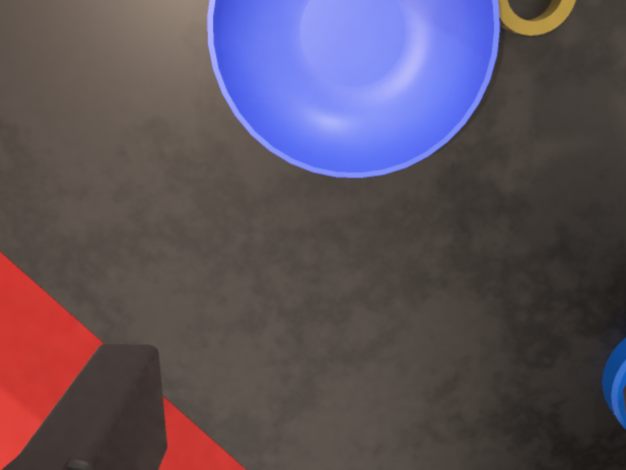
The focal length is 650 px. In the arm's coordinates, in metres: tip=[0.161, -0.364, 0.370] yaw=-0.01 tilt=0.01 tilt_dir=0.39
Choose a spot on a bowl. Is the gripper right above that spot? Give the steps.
Bowl: pixel (353, 67)
Going straight down, the gripper lands at: (361, 96)
Error right in the image ~ -0.005 m
Error up in the image ~ 0.017 m
Image right, in the arm's axes = (cos(yaw), sin(yaw)) = (cos(-0.01), sin(-0.01)) = (1.000, -0.010)
Image up, in the arm's axes = (-sin(yaw), cos(yaw)) = (0.010, 1.000)
Move = error right * image right + error up * image up = -0.005 * (1.000, -0.010) + 0.017 * (0.010, 1.000) = (-0.005, 0.017) m
New position = tip + move = (0.161, -0.364) + (-0.005, 0.017) = (0.156, -0.347) m
Length of the move = sqrt((-0.005)**2 + 0.017**2) = 0.018 m
Lined up (within 0.02 m)? 0.018 < 0.02, so yes
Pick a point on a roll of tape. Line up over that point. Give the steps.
Roll of tape: pixel (543, 21)
Going straight down, the gripper lands at: (361, 96)
Error right in the image ~ 0.103 m
Error up in the image ~ 0.044 m
Image right, in the arm's axes = (cos(yaw), sin(yaw)) = (cos(-0.01), sin(-0.01)) = (1.000, -0.010)
Image up, in the arm's axes = (-sin(yaw), cos(yaw)) = (0.010, 1.000)
Move = error right * image right + error up * image up = 0.103 * (1.000, -0.010) + 0.044 * (0.010, 1.000) = (0.103, 0.043) m
New position = tip + move = (0.161, -0.364) + (0.103, 0.043) = (0.264, -0.321) m
Length of the move = sqrt(0.103**2 + 0.043**2) = 0.112 m
Lined up to begin with (within 0.02 m)? 0.112 >= 0.02, so no
